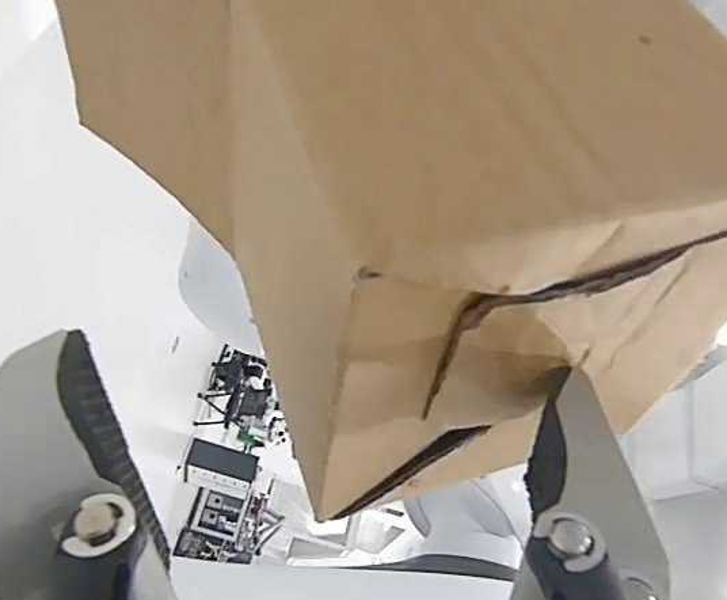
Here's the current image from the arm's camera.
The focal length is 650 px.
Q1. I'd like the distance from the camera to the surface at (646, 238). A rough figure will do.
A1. About 0.09 m.

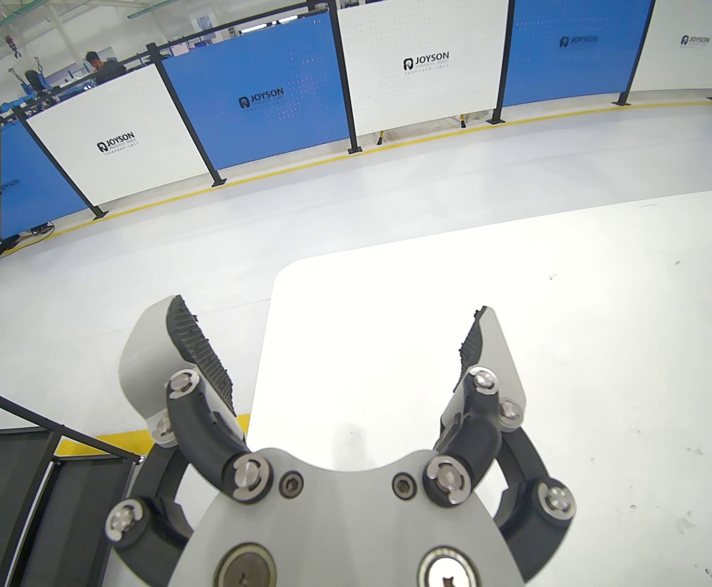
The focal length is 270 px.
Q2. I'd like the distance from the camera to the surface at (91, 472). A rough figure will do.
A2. About 0.78 m.

